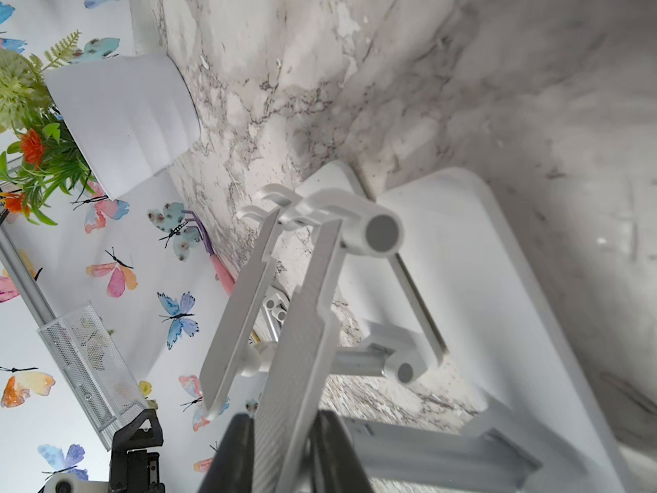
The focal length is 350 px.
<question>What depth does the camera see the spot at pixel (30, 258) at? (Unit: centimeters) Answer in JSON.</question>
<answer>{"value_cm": 69.3}</answer>
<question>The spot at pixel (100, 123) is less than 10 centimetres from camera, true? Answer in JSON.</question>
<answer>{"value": false}</answer>
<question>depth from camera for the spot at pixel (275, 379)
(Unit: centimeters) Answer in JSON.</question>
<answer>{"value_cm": 10.8}</answer>
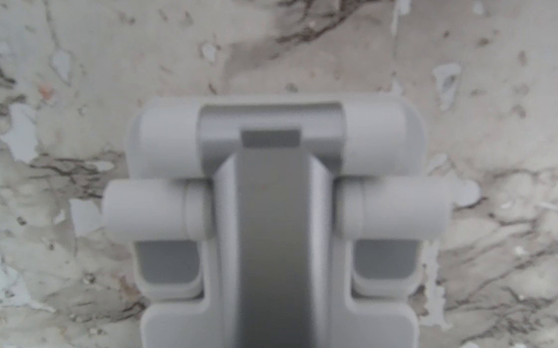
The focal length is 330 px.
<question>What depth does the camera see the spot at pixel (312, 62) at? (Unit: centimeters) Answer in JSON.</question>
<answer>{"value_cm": 7.8}</answer>
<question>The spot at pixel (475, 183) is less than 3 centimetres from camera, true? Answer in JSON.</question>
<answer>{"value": false}</answer>
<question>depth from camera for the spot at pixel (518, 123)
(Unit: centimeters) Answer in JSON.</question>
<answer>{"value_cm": 8.2}</answer>
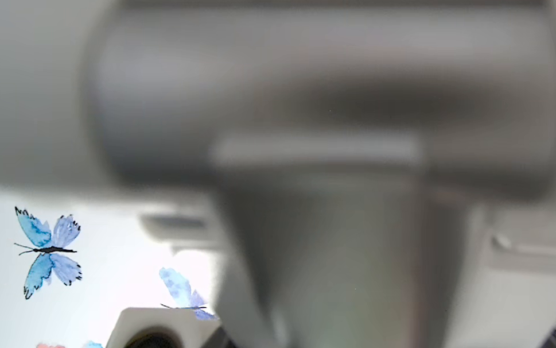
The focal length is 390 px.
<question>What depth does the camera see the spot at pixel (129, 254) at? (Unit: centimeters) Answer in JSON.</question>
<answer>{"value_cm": 73.2}</answer>
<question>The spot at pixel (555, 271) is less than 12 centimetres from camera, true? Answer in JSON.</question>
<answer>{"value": true}</answer>
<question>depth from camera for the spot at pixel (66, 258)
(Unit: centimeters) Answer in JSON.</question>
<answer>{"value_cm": 73.8}</answer>
